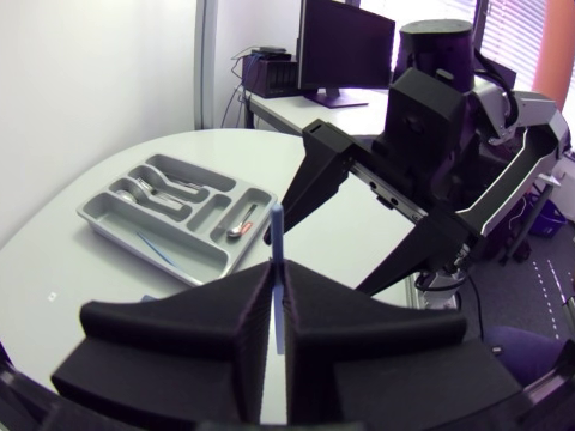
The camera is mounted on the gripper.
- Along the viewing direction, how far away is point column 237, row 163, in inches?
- 29.6 in
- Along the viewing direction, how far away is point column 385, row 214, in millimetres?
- 641 mm
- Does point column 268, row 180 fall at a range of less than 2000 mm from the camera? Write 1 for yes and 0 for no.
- 1
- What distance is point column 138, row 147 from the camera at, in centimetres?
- 77.4 cm
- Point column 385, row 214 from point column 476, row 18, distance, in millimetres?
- 2404 mm
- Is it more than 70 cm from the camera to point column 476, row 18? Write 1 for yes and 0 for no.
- 1
